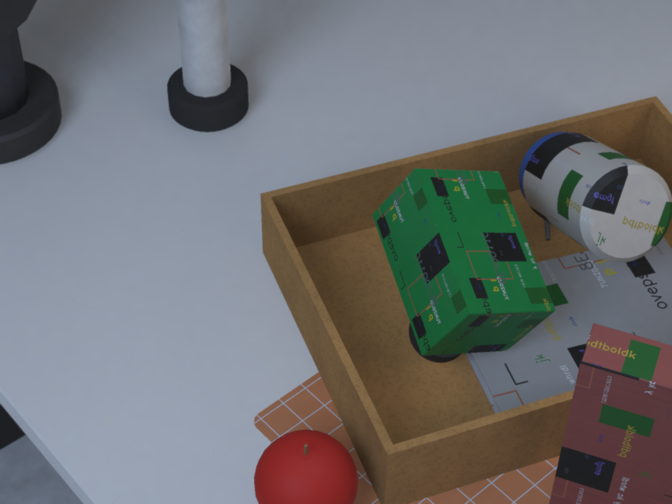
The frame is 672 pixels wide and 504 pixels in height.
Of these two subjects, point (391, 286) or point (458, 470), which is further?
point (391, 286)

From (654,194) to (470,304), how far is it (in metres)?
0.208

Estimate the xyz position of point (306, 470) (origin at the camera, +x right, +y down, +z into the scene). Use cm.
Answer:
(-2.2, 16.2, 100.6)

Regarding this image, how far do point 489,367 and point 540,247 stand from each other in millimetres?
167

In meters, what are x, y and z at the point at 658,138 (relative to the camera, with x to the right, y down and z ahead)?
(0.310, -0.109, 1.309)

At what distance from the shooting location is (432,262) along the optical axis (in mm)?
1091

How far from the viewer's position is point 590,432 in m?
0.993

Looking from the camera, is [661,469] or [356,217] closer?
[661,469]

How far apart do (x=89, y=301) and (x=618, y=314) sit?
1.538ft

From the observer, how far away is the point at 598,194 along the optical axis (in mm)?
1134

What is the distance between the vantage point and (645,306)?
119.7cm

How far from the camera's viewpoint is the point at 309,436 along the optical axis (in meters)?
1.029

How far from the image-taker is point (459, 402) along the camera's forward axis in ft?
3.734

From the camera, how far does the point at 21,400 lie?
1.140 metres

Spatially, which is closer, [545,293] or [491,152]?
[545,293]

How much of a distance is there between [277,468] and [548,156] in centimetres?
40.1

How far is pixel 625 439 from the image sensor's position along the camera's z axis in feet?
3.225
